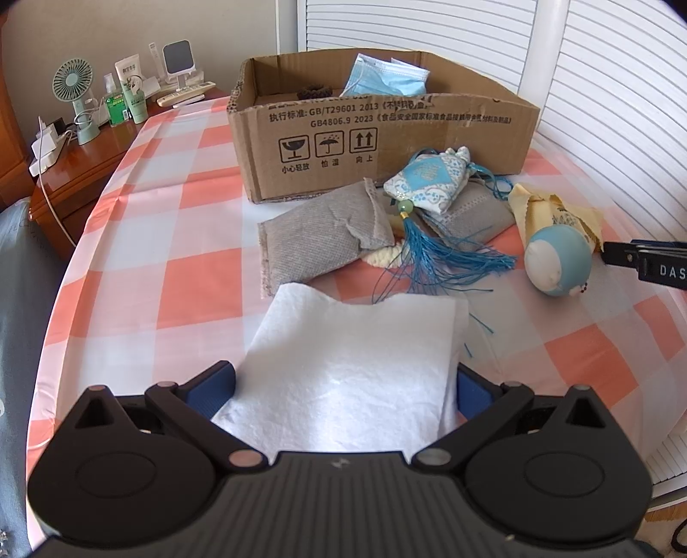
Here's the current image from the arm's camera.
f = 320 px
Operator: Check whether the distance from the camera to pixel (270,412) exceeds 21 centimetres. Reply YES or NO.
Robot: NO.
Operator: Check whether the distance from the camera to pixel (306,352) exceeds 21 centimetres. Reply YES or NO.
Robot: NO.
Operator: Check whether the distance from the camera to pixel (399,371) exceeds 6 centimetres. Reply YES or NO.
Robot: YES.
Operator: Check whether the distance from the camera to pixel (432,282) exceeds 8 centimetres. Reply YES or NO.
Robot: YES.
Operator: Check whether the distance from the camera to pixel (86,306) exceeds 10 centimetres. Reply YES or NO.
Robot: YES.
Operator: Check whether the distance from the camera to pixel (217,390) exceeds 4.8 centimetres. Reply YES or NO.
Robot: YES.
